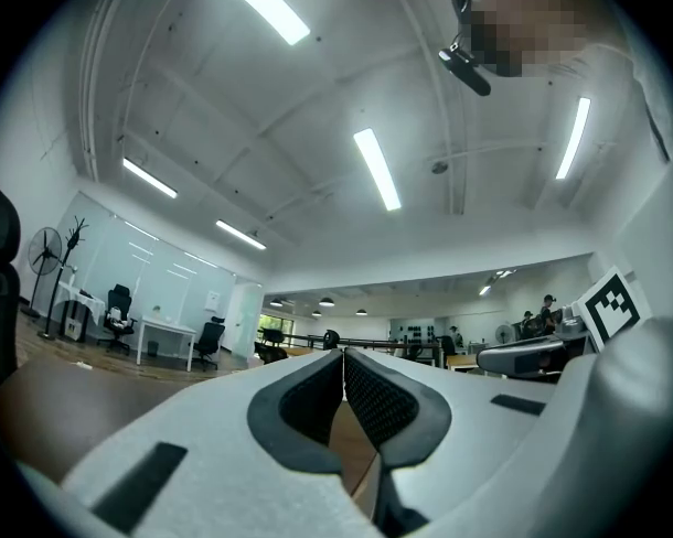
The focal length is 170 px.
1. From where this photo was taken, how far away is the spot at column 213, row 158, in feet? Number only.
7.7
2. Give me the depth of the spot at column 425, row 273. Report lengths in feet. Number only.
8.8
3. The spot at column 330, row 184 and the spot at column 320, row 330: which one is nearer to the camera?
spot at column 330, row 184
